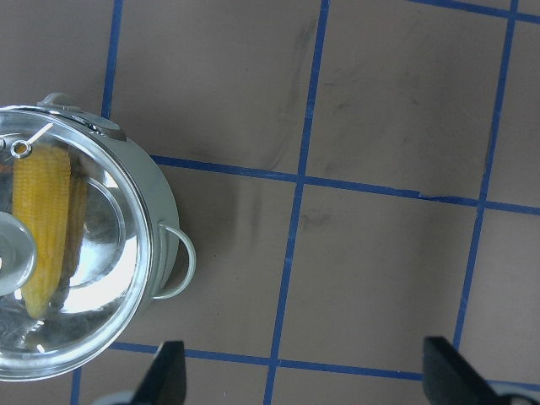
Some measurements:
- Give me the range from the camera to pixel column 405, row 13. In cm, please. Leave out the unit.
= 47.2
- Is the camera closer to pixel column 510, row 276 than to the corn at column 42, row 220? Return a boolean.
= false
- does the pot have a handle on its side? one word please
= yes
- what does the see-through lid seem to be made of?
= clear glass
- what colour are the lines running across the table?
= dark blue
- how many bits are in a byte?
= eight bits
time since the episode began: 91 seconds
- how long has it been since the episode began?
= 91 seconds
